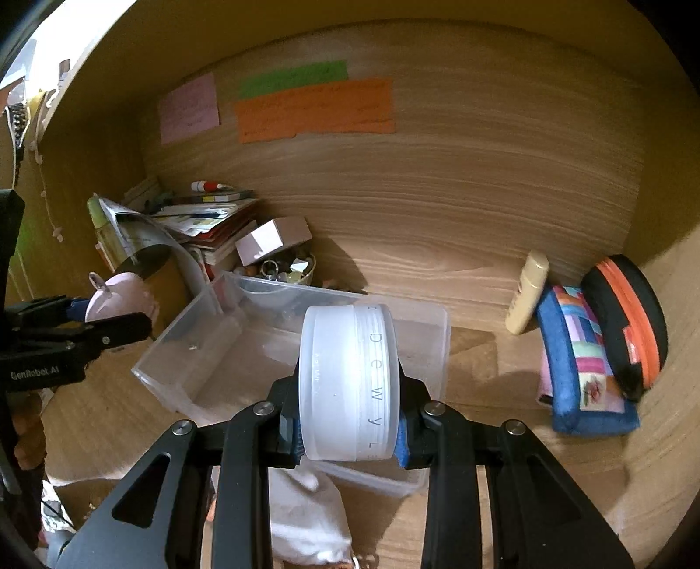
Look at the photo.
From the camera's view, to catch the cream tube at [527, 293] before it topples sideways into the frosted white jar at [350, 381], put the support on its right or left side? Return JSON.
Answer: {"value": "left"}
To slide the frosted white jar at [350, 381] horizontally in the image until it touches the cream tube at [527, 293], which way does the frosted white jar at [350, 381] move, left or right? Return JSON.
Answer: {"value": "right"}
